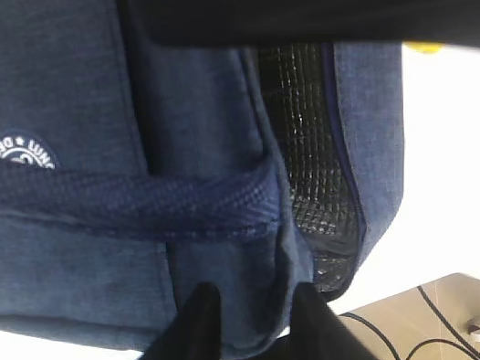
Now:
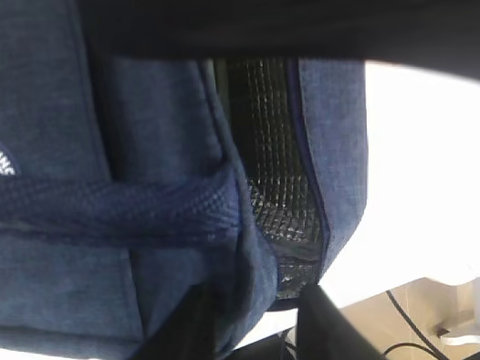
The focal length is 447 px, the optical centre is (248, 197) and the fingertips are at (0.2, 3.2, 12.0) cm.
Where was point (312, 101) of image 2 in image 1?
[347, 93]
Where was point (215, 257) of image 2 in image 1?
[254, 251]
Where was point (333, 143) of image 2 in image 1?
[369, 135]
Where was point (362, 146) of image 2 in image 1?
[399, 138]
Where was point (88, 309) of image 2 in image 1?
[125, 301]
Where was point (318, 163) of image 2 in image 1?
[353, 155]
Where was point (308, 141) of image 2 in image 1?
[344, 133]
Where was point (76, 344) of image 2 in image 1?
[114, 335]
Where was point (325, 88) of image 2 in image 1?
[360, 79]
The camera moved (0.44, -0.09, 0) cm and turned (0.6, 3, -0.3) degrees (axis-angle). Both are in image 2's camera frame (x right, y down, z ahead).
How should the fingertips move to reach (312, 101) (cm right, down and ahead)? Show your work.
Same point in image 1: (347, 93)
Lens distortion: small
Without the rotation = (347, 93) rotated by (-0.6, -3, 0.3) degrees = (323, 99)
Shift in x = 323 - 312 = 11 px
Pixels from centre = 323 - 248 = 75 px
Depth = (focal length * move right - pixels from centre * move ahead) / shift = (447 * 0.44 - 75 * 0) / 11 = (196.68 - 0) / 11 = 196.68 / 11 = 17.9 cm
Right of the camera = (x - centre x) * depth / focal length = (312 - 248) * 17.9 / 447 = 2.6 cm
Down from the camera = (y - centre y) * depth / focal length = (101 - 197) * 17.9 / 447 = -3.8 cm
From the fingertips = (right, down, depth) - fingertips = (2.6, -3.8, 17.9) - (0.2, 3.2, 12.0) = (2.4, -7.0, 5.9) cm
Between the fingers? no
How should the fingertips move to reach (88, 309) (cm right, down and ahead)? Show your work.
Same point in image 1: (125, 301)
Lens distortion: small
Without the rotation = (125, 301) rotated by (-0.6, -3, 0.3) degrees = (99, 307)
Shift in x = 99 - 88 = 11 px
Pixels from centre = 99 - 248 = -149 px
Depth = (focal length * move right - pixels from centre * move ahead) / shift = (447 * 0.44 - (-149) * 0) / 11 = (196.68 - 0) / 11 = 196.68 / 11 = 17.9 cm
Right of the camera = (x - centre x) * depth / focal length = (88 - 248) * 17.9 / 447 = -6.4 cm
Down from the camera = (y - centre y) * depth / focal length = (309 - 197) * 17.9 / 447 = 4.5 cm
From the fingertips = (right, down, depth) - fingertips = (-6.4, 4.5, 17.9) - (0.2, 3.2, 12.0) = (-6.6, 1.3, 5.9) cm
Between the fingers? no
